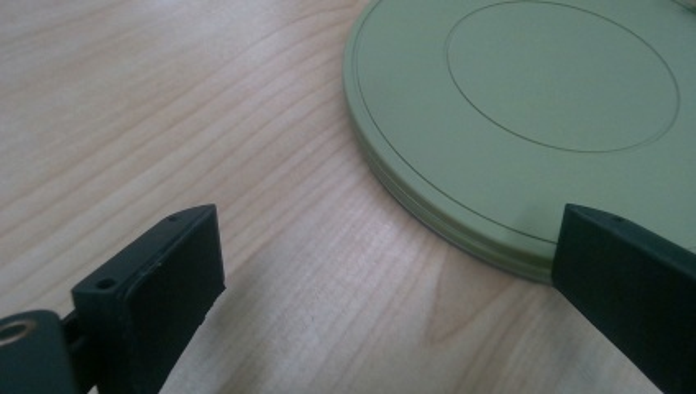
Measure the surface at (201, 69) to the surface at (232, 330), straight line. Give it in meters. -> Best guess: 0.112 m.
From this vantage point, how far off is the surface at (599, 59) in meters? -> 0.128 m, roughly.
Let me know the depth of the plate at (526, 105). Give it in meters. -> Depth: 0.123 m.
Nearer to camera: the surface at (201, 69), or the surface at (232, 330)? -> The surface at (232, 330), I think.
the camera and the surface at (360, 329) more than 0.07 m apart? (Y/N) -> Y
